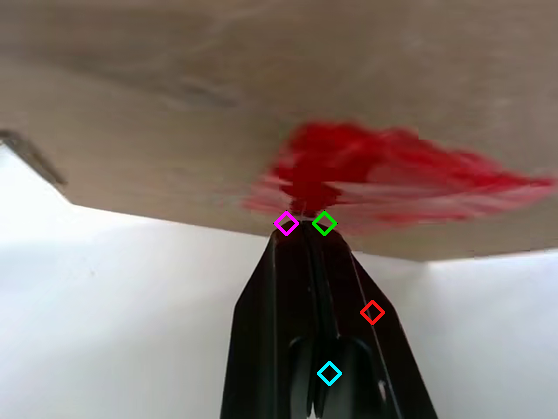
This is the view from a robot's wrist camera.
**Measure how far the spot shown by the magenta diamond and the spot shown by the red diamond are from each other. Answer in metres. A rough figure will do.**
0.03 m

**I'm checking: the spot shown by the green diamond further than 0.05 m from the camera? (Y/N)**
Y

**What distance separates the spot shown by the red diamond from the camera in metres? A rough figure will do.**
0.06 m

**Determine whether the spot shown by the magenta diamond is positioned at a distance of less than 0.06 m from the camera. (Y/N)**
N

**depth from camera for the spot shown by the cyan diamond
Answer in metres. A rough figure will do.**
0.06 m

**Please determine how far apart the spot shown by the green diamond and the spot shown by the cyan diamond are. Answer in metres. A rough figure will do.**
0.04 m

